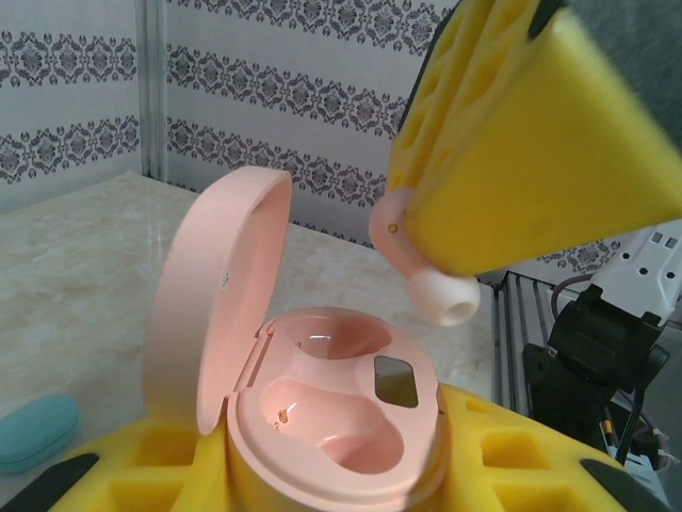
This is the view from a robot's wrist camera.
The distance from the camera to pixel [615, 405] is 48 cm.
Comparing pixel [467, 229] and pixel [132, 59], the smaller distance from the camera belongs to pixel [467, 229].
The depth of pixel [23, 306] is 45 cm.
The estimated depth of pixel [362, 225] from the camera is 79 cm.
